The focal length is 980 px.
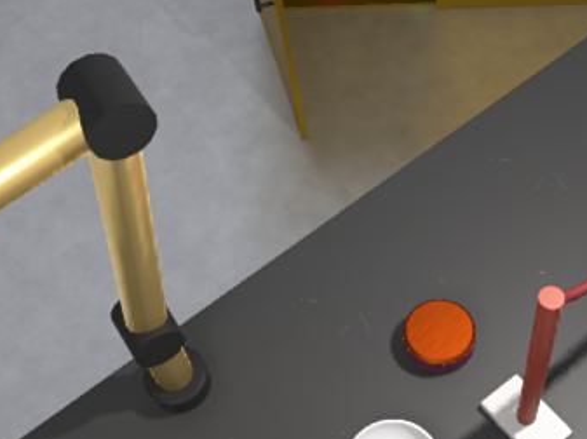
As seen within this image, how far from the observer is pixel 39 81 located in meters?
2.39

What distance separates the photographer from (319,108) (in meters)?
2.24

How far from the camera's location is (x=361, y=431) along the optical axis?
1.07 m

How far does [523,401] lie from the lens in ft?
3.34

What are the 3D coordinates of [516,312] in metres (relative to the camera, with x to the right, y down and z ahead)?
(0.269, 0.112, 1.161)

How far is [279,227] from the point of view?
81.67 inches

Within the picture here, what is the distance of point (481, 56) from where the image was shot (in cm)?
226.1

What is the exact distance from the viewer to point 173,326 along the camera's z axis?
3.340ft

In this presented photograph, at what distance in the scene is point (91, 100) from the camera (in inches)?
29.74

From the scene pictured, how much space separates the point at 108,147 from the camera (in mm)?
771
